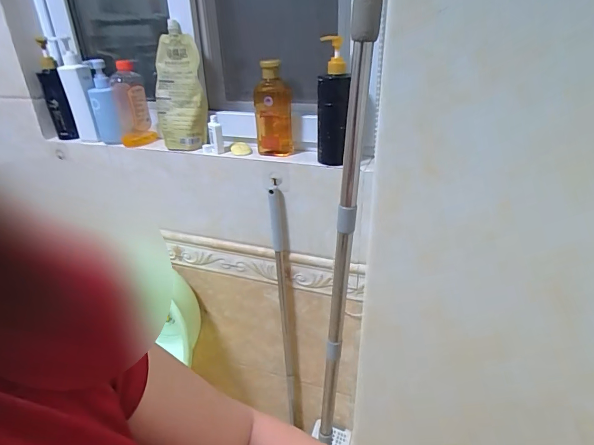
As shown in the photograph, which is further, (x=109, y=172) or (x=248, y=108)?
(x=109, y=172)

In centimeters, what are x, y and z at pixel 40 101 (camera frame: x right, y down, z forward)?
(-53.4, -25.2, 78.3)

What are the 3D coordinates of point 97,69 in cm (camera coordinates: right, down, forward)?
(-38.4, -29.4, 72.3)

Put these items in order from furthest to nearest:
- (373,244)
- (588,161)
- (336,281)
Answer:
(336,281) → (373,244) → (588,161)

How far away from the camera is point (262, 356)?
0.959 m

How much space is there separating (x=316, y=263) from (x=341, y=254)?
20.7cm

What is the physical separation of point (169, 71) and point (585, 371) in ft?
2.665

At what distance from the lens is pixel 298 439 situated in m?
0.327

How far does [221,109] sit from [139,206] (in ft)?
0.969

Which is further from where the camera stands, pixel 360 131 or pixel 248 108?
pixel 248 108

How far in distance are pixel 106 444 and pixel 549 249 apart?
49.9 cm

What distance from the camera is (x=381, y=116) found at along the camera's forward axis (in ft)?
1.558

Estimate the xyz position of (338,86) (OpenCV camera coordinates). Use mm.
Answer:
(67, -222, 614)

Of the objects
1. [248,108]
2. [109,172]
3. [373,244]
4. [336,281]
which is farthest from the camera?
[109,172]

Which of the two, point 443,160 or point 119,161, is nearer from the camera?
point 443,160

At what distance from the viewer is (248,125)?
75.8cm

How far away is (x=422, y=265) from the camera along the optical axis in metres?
0.541

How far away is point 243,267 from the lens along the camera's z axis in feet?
2.807

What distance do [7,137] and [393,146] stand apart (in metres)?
0.835

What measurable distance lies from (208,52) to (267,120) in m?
0.185

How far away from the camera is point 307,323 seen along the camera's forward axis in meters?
0.891

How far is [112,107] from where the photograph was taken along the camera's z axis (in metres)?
0.754

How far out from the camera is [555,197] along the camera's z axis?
435mm
